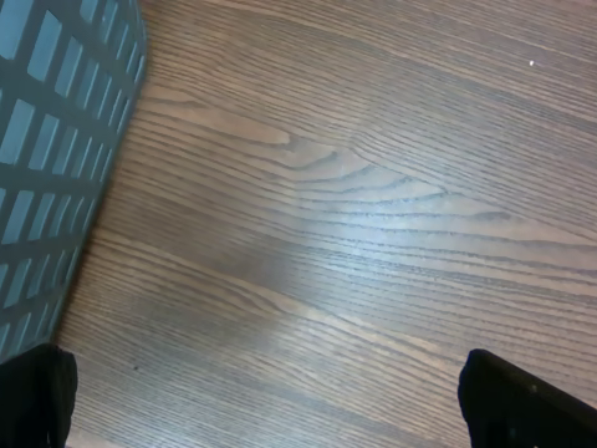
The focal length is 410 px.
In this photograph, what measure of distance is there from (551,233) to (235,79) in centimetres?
28.3

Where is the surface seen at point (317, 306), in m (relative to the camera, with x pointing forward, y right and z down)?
(0.326, 0.015, 0.066)

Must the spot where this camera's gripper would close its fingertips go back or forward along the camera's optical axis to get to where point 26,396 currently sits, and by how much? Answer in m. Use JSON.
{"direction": "back", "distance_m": 0.019}

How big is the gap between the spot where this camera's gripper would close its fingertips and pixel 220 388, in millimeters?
252

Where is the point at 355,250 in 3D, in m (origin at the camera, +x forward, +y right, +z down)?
(0.329, 0.044, 0.022)

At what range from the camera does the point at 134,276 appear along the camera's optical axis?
12.40 inches

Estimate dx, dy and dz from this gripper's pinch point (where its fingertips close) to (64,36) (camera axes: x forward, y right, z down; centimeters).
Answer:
(7.7, -9.6, -11.8)

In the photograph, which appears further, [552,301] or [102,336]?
[552,301]

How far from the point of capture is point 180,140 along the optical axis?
1.044ft

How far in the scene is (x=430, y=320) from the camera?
0.333m

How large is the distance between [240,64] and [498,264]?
263 mm

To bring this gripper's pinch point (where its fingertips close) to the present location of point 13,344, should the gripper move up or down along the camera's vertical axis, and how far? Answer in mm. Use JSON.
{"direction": "down", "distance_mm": 37}

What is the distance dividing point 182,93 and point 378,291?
0.224 m

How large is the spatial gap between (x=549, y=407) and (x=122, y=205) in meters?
0.308

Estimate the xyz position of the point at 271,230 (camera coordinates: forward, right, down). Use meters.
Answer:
(0.324, -0.022, 0.006)

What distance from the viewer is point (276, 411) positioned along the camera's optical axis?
32.3 cm

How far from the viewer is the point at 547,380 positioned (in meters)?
0.340

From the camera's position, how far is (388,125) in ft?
1.089

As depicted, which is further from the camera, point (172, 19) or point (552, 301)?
point (552, 301)

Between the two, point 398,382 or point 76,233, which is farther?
point 398,382

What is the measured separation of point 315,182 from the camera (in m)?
0.327

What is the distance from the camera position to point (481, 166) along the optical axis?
33.7 centimetres

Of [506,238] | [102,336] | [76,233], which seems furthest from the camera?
[506,238]

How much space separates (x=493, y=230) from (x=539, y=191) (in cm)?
4.9

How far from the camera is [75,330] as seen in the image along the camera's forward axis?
311mm

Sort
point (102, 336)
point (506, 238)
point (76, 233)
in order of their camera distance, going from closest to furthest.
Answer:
point (76, 233) < point (102, 336) < point (506, 238)

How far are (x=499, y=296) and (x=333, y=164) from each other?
0.170 meters
